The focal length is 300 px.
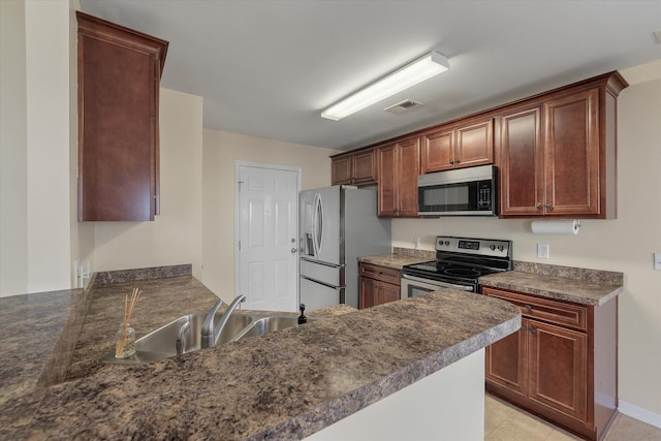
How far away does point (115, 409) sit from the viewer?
387 millimetres

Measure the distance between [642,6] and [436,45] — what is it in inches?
37.4

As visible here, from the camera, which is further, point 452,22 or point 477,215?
point 477,215

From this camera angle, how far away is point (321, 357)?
1.81ft

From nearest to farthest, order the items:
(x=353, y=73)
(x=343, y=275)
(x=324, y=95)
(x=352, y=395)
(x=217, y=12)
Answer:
(x=352, y=395) < (x=217, y=12) < (x=353, y=73) < (x=324, y=95) < (x=343, y=275)

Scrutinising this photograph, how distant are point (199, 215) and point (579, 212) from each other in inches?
113

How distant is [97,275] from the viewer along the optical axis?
2.09 metres

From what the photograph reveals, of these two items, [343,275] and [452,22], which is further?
[343,275]

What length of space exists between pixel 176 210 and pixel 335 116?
164cm

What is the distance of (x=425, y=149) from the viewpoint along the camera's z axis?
121 inches

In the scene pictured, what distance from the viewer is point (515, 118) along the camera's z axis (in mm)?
2363

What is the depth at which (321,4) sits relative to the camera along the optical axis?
57.7 inches

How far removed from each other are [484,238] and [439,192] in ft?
2.05

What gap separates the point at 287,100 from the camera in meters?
2.62

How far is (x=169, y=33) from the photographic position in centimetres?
169

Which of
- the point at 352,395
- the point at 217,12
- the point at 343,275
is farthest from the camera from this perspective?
the point at 343,275

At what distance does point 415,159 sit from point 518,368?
205cm

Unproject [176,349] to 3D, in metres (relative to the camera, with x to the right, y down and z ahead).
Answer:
(-0.74, 0.62, 1.43)

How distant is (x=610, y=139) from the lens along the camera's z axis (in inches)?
80.0

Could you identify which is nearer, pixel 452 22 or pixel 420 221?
pixel 452 22

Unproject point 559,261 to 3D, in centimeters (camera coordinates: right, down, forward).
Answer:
(185, 33, 239)

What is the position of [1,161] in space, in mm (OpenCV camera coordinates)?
(-1137, -203, 1024)

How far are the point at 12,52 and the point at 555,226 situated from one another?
10.4 feet
